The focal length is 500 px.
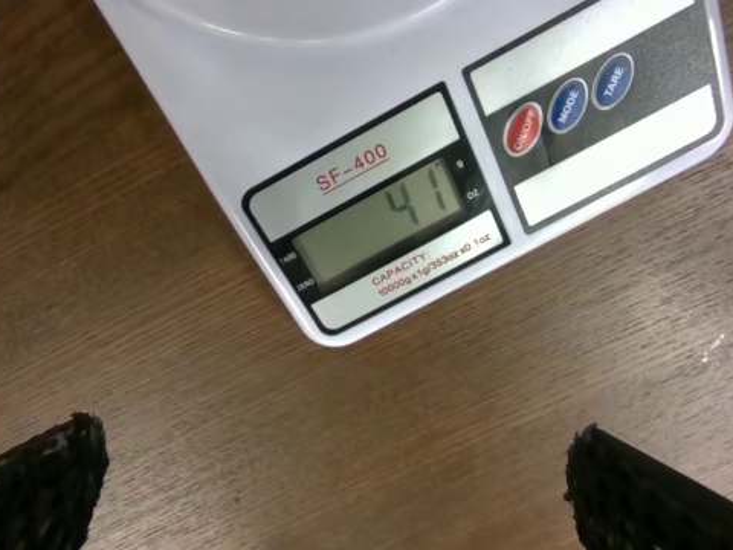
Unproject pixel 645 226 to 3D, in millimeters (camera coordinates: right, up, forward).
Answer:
(101, 17, 182)

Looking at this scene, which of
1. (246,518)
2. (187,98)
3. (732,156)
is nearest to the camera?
(187,98)

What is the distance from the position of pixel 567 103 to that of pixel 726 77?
49 mm

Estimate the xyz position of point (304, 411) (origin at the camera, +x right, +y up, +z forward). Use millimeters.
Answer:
(-24, -53, 192)

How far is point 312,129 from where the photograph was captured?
14.1cm

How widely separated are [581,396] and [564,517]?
5.9 cm

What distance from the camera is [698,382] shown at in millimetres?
202

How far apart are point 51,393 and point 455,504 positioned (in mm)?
168

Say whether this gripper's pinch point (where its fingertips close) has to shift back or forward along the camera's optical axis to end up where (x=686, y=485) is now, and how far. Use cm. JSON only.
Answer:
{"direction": "back", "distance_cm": 2.3}

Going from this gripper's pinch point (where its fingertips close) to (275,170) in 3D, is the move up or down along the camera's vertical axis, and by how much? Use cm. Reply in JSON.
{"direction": "up", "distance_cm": 6.4}

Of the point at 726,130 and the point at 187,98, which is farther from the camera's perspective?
the point at 726,130

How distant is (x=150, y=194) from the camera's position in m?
0.165

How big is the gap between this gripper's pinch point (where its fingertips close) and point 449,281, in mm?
84

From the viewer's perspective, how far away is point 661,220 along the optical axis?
0.182 meters

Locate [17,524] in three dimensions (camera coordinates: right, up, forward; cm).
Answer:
(-5.0, -3.6, 6.9)

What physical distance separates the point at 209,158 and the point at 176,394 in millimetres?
95

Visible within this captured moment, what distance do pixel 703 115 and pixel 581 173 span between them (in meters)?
0.040

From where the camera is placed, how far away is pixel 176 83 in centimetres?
13.4

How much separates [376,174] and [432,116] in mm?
23

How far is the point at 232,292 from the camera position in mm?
177

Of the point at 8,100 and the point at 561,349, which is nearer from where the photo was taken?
the point at 8,100

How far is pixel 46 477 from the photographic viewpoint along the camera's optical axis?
0.074m

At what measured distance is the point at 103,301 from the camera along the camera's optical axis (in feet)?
0.570

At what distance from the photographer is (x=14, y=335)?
0.572 ft

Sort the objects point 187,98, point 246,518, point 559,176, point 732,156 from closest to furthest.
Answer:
point 187,98, point 559,176, point 732,156, point 246,518

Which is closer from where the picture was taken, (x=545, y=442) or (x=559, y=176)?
(x=559, y=176)

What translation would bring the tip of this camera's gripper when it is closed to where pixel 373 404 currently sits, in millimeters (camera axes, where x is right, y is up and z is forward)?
(7, -16, 99)
